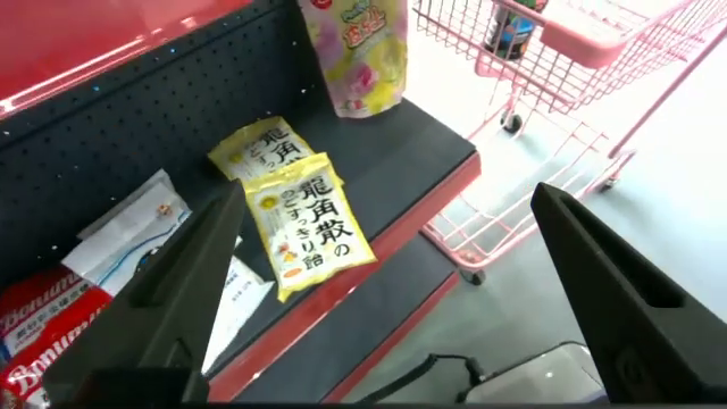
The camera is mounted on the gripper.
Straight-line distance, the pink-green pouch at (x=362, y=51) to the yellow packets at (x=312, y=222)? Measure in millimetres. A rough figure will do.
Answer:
272 mm.
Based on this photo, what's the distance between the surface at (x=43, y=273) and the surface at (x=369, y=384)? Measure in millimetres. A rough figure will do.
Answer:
667 mm.
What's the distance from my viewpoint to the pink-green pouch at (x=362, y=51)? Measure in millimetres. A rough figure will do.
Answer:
557 mm.
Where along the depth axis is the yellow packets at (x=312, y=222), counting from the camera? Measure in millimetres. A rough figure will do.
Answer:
497 mm.
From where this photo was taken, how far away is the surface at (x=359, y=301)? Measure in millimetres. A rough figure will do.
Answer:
874 mm.
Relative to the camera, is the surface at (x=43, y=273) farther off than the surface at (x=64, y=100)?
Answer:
Yes.
